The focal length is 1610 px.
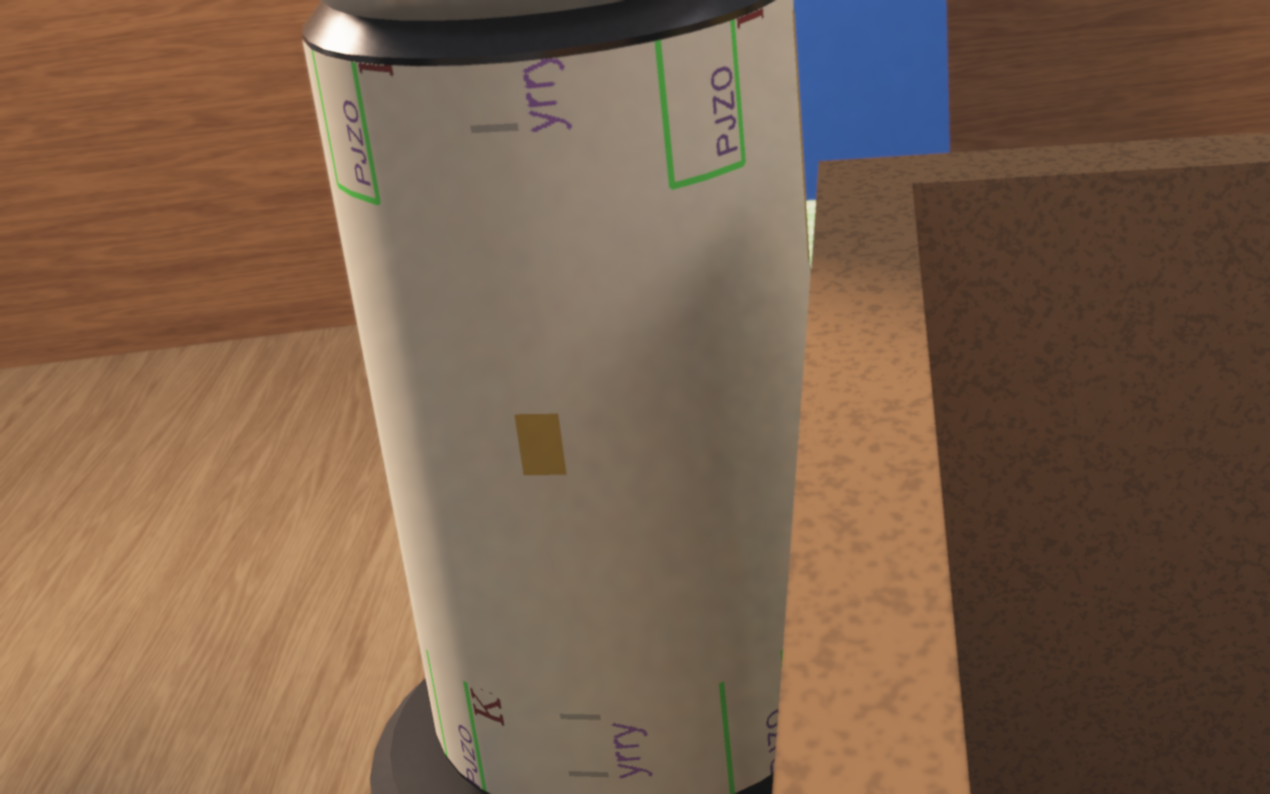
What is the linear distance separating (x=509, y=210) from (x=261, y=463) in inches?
84.16

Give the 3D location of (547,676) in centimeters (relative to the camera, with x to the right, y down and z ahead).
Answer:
(-1.2, 3.9, 22.7)

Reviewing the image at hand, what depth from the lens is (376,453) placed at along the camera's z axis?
2.259 meters

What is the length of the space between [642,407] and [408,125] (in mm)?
46

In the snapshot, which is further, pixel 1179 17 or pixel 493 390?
pixel 1179 17

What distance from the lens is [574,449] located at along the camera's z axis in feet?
0.690

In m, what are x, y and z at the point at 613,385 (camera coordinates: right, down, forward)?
(-0.003, -0.001, 0.207)

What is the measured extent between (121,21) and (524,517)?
2.461m

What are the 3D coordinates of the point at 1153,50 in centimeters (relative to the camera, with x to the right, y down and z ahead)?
(84.1, -56.2, 261.5)

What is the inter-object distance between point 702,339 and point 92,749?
64.35 inches

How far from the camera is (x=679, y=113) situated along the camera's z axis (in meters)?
0.196

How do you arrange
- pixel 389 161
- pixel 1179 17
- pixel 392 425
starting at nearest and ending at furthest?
1. pixel 389 161
2. pixel 392 425
3. pixel 1179 17

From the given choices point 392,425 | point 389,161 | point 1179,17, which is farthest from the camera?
point 1179,17

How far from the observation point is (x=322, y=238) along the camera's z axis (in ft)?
8.676

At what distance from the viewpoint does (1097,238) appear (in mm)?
187

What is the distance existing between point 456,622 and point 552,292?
0.188 ft

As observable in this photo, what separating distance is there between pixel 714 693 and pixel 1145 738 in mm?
59

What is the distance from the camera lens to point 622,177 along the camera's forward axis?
0.642 feet

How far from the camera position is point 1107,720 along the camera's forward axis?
0.708ft

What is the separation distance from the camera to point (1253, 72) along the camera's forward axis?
264.3 centimetres

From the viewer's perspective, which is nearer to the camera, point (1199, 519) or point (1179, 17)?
point (1199, 519)

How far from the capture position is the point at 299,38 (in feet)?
8.223

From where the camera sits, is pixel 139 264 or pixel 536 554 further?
pixel 139 264
